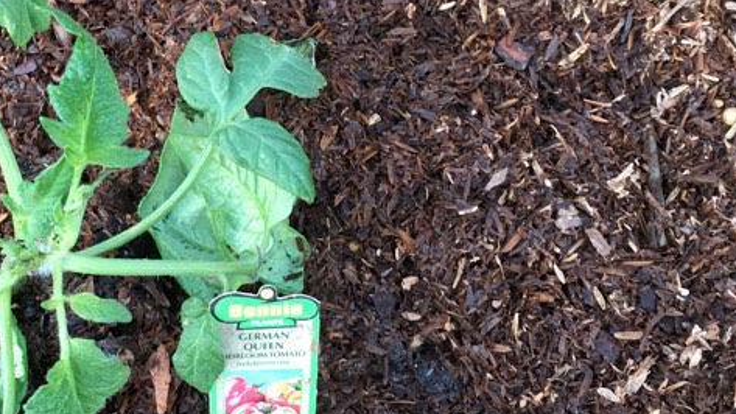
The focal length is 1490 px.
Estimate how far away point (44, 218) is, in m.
0.668
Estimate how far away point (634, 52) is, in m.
0.821
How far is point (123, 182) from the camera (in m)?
0.771
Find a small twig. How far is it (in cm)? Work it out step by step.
Location: (655, 187)
Edges: (649, 125), (660, 248)
Size in the image = sqrt((660 - 649)^2 + (248 - 125)^2) = 123 px
Real size ≈ 6.6 cm
Distance = focal length * real size / size in the image = 1490 * 6.6 / 123 = 80.0 cm
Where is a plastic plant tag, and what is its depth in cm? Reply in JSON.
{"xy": [265, 383], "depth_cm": 71.0}
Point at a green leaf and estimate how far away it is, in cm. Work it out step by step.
Location: (212, 206)
Edges: (173, 117), (254, 265)
Size in the image = sqrt((254 - 173)^2 + (265 - 117)^2) = 169 px
Real size ≈ 8.5 cm
Distance = focal length * real size / size in the image = 1490 * 8.5 / 169 = 74.9 cm
